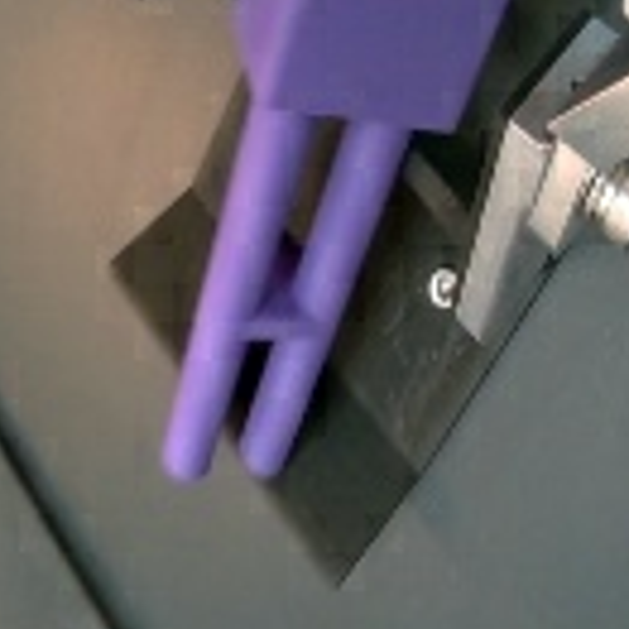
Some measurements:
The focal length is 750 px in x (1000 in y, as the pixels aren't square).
the depth at the surface at (621, 448) (centimeters)? No need to be exact. Number only.

24

How far does the camera sit from the surface at (333, 506) (centimeters)? No need to be exact. Number only.

25

Give me the range from the camera to the surface at (391, 309). I need it in centimeters. No need to be exact. Number only.

26

